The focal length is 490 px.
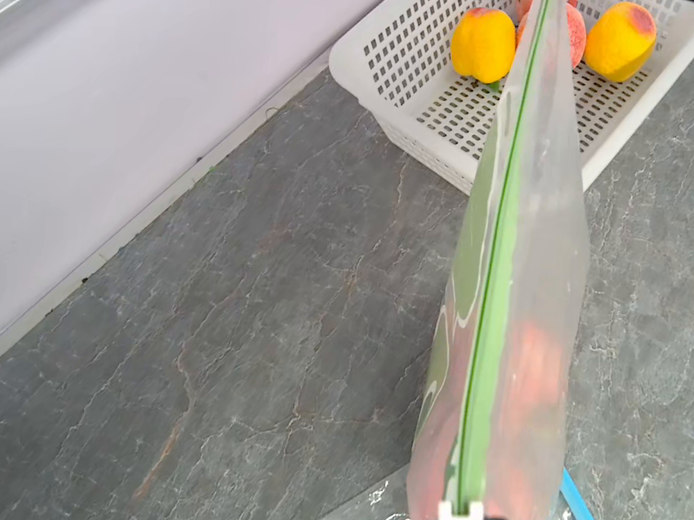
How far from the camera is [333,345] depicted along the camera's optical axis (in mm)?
451

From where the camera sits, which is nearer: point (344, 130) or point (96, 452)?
point (96, 452)

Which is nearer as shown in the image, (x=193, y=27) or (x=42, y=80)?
(x=42, y=80)

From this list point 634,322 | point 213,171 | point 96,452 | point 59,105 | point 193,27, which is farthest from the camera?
point 213,171

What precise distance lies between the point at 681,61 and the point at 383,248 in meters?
0.313

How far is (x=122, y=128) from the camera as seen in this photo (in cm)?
53.9

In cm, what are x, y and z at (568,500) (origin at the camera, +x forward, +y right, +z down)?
(33.9, 16.9, 17.1)

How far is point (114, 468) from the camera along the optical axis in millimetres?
447

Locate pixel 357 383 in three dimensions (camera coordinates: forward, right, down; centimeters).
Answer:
(43.0, 1.3, 10.1)

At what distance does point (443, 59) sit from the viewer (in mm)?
550

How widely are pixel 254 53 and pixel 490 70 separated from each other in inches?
10.54

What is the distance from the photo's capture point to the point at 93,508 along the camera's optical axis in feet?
1.428

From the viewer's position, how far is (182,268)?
0.523m

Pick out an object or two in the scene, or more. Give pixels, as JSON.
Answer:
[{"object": "green zipper", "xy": [497, 268]}]

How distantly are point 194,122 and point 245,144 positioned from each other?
5.8 cm

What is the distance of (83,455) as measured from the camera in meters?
0.458

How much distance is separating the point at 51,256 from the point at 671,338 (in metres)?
0.601

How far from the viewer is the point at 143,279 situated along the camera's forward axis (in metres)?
0.527
